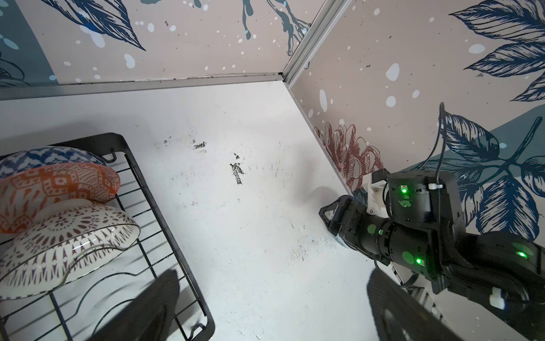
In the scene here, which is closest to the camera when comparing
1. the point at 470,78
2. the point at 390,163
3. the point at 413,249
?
the point at 413,249

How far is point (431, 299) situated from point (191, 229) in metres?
0.668

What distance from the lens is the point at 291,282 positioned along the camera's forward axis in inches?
15.16

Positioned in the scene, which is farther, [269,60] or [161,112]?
[269,60]

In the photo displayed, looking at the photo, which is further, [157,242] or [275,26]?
[275,26]

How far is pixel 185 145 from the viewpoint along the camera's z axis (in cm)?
38.9

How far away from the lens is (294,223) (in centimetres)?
44.1

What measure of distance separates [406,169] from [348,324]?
1.177 feet

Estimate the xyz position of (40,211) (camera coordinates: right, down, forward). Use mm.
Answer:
(-245, 40, 206)

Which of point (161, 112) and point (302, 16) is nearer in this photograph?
point (161, 112)

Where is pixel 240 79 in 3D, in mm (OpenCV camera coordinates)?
(-92, -241, 548)

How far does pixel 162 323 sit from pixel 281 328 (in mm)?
334

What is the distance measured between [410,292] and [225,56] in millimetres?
752

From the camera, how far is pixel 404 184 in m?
0.246

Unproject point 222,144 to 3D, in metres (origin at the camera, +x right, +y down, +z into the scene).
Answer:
(-0.111, -0.055, 0.431)

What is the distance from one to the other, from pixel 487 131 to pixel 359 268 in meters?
0.366

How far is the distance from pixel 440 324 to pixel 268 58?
0.630m

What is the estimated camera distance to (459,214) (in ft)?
0.774

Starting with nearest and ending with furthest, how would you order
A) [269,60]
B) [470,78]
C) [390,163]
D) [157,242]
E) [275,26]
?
[157,242], [470,78], [275,26], [390,163], [269,60]

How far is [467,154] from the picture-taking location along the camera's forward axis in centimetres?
40.0

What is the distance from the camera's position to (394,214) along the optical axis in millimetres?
268

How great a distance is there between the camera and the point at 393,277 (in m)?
0.518

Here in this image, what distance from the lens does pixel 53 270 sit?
0.230 m
